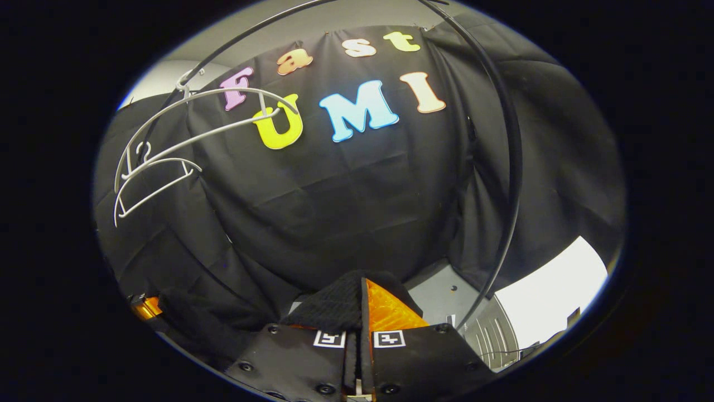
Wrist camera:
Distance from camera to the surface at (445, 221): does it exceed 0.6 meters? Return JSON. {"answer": true}
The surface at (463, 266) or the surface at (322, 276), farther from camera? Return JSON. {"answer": "surface at (322, 276)"}
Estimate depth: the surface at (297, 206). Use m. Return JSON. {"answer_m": 1.00}
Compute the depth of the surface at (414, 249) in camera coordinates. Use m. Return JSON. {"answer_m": 1.11}
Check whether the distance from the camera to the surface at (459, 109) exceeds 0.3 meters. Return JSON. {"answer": true}
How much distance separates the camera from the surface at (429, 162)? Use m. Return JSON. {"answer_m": 0.89}
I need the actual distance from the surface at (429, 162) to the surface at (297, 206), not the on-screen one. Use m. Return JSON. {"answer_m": 0.80}
